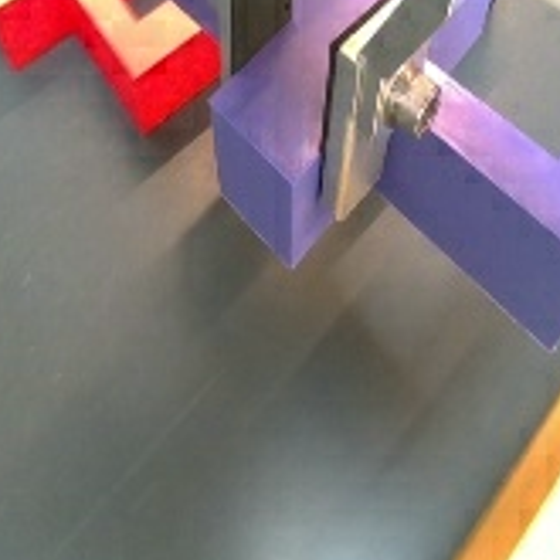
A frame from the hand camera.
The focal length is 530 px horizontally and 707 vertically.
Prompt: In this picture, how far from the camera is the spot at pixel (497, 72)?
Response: 28.4 cm

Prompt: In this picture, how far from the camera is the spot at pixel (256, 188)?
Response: 15.3 cm

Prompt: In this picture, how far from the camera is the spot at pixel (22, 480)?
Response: 19.3 cm

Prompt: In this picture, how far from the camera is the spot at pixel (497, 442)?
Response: 21.7 cm

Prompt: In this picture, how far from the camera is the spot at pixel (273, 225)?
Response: 15.6 cm

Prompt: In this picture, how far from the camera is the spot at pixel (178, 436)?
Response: 20.5 cm

